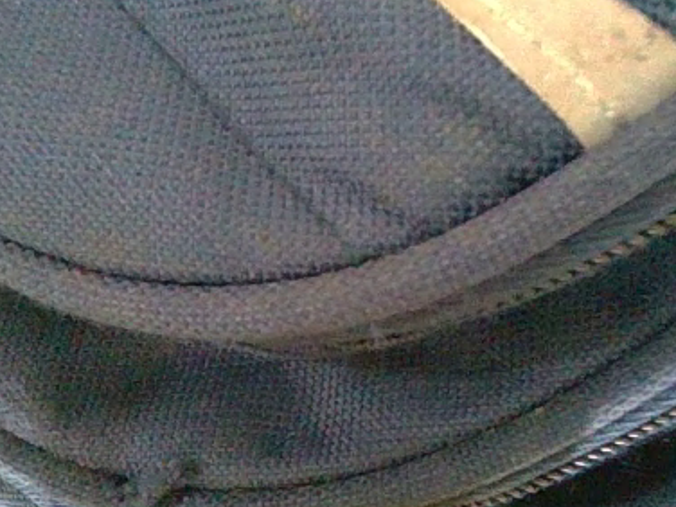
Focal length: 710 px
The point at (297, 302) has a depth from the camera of 6.9 cm.
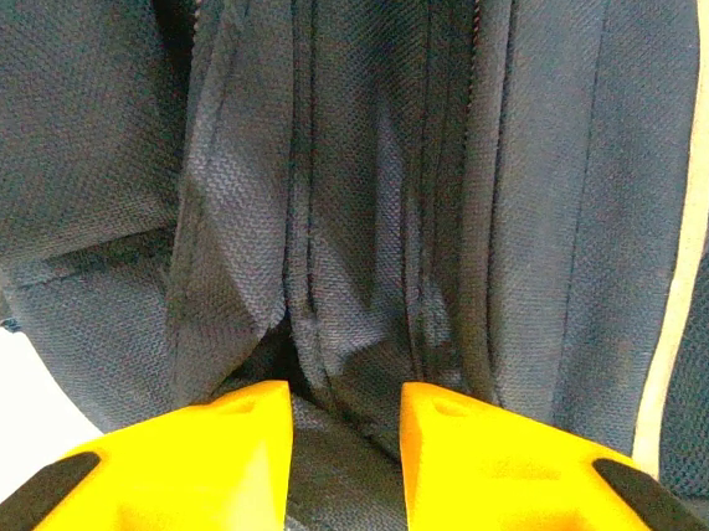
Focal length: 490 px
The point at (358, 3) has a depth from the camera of 8.0 cm.
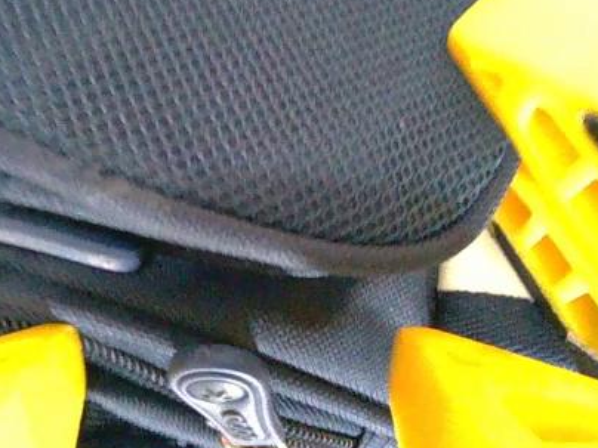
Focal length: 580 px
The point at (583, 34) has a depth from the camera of 8.6 cm.
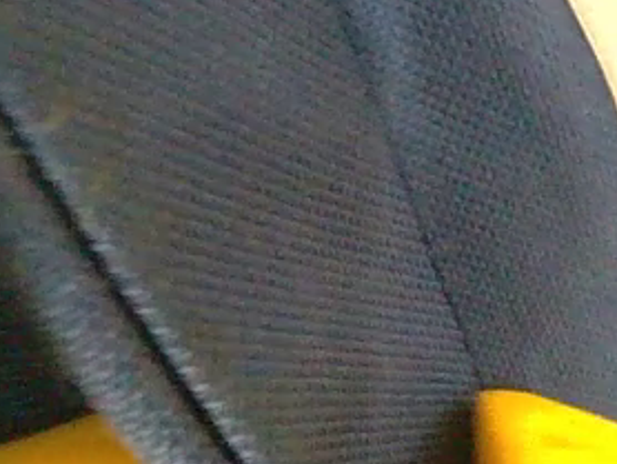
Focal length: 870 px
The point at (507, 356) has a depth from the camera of 9.6 cm.
